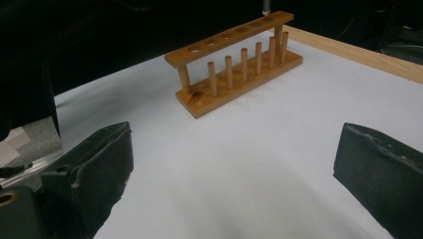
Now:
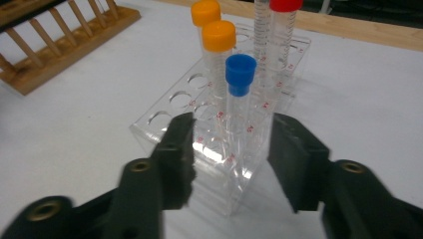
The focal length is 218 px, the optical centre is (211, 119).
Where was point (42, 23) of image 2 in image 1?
hidden
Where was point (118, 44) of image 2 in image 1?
[280, 87]
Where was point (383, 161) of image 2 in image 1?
out of view
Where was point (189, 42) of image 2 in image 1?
[366, 105]
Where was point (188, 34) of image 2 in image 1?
[362, 95]
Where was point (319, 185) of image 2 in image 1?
on the gripper
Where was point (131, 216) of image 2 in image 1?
on the gripper
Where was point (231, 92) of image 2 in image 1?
out of view
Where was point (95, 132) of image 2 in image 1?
[271, 185]
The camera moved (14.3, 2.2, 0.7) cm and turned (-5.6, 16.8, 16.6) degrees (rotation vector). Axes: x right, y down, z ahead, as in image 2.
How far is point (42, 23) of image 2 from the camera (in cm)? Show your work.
In image 1: hidden, so can't triangulate
Depth ≈ 44.8 cm
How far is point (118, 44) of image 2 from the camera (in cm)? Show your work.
In image 1: (280, 87)
Lens distortion: small
Without the rotation = (280, 87) rotated by (5.6, -16.8, -16.6) degrees = (201, 58)
Parallax in x = 201 - 118 = 83 px
Pixels from centre = 201 - 211 = -10 px
Depth = (focal length * move right - pixels from centre * move ahead) / parallax = (218 * 14.3 - (-10) * 0.7) / 83 = (3117.4 - (-7)) / 83 = 3124.4 / 83 = 37.6 cm
